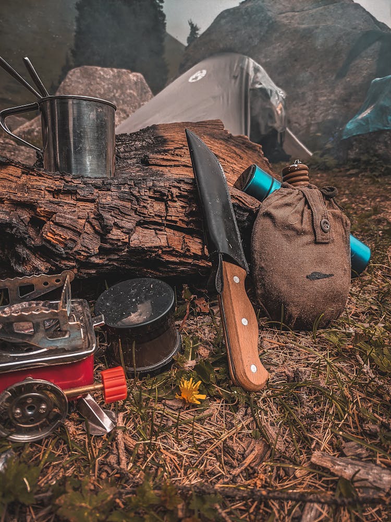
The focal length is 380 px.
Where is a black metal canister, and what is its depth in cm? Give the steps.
Location: (141, 323)
Edge pixels: (129, 280), (153, 370)
Span in pixels = √((153 - 129)² + (370 - 280)²) = 93 px
Real span ≈ 10.3 cm
Distance = focal length × real span / span in pixels = 380 × 10.3 / 93 = 42.1 cm
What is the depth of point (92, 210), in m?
0.473
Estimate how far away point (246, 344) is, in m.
0.416
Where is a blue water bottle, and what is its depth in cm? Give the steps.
Location: (269, 185)
Edge pixels: (243, 172), (367, 263)
Span in pixels = √((367 - 243)² + (263 - 172)²) = 154 px
Real span ≈ 23.6 cm
Distance = focal length × real span / span in pixels = 380 × 23.6 / 154 = 58.2 cm
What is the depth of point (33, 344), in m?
0.335
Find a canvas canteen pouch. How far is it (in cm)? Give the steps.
Location: (301, 256)
Edge pixels: (299, 187), (304, 329)
Span in pixels = √((304 - 299)² + (329 - 187)²) = 142 px
Real span ≈ 18.4 cm
Distance = focal length × real span / span in pixels = 380 × 18.4 / 142 = 49.2 cm
